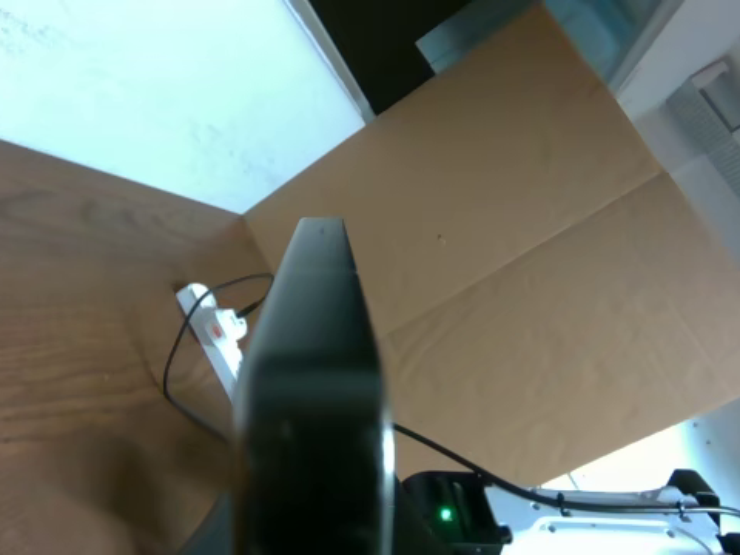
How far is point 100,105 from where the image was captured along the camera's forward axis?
59.1cm

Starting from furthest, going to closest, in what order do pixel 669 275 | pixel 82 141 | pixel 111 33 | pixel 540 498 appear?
pixel 669 275 → pixel 82 141 → pixel 111 33 → pixel 540 498

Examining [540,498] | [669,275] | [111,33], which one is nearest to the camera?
[540,498]

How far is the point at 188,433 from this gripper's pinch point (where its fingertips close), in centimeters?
54.5

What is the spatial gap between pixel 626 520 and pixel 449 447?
2.163ft

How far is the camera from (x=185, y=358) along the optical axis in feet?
2.140

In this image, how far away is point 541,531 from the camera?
1.235ft

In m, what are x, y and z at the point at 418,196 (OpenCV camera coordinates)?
(0.099, -0.171, 1.074)

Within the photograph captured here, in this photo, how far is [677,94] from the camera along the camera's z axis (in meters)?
3.413

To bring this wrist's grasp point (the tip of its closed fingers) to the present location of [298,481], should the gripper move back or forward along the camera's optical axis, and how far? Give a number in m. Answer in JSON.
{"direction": "back", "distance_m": 0.044}

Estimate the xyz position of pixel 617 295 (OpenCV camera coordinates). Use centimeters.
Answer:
(46.6, 3.4, 99.0)

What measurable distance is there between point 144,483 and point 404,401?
653 millimetres

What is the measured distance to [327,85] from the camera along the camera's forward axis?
0.875 m

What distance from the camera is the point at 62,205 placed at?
58.4 cm

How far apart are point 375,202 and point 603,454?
0.665 metres

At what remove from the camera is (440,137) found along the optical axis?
107.2 centimetres

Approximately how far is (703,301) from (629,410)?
0.240m

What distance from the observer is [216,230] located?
3.244ft

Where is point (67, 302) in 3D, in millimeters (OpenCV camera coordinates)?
(-323, 27, 506)

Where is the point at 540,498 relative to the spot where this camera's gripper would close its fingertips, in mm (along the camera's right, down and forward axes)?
(139, 136, 301)

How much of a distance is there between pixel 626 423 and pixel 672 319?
210 mm

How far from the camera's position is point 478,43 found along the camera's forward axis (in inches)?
42.07

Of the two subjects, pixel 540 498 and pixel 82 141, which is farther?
pixel 82 141

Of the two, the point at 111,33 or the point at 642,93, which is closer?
the point at 111,33

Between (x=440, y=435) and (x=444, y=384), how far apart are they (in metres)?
0.104

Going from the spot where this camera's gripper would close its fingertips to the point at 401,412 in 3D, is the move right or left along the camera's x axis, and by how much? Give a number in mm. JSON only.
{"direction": "right", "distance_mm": 72}

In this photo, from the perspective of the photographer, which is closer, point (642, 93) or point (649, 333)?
point (649, 333)
